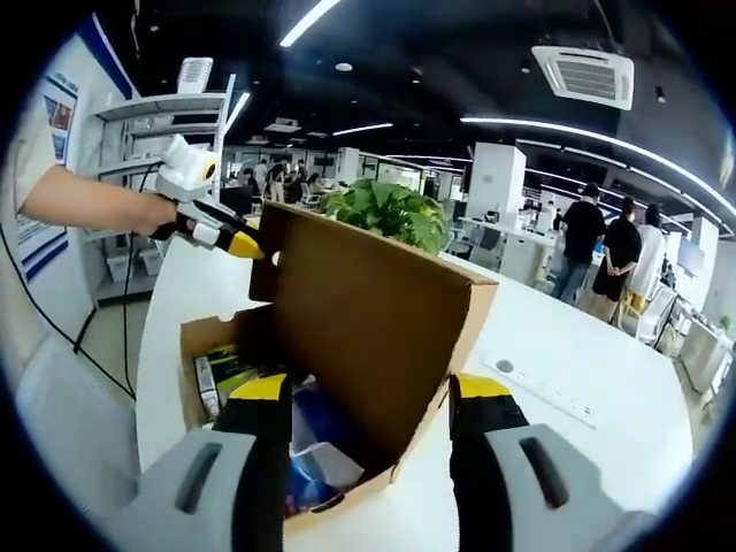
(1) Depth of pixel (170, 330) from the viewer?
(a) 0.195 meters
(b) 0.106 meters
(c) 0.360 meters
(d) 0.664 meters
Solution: (c) 0.360 meters
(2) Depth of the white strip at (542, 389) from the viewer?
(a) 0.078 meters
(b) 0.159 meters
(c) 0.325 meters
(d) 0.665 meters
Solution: (c) 0.325 meters
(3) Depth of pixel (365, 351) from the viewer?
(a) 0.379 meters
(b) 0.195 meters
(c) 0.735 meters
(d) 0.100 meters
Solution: (b) 0.195 meters
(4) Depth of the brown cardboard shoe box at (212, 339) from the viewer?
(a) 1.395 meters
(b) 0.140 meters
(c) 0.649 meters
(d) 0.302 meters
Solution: (d) 0.302 meters
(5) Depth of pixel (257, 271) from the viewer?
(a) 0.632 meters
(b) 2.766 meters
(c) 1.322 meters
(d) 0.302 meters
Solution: (d) 0.302 meters
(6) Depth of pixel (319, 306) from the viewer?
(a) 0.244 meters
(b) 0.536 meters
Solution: (a) 0.244 meters
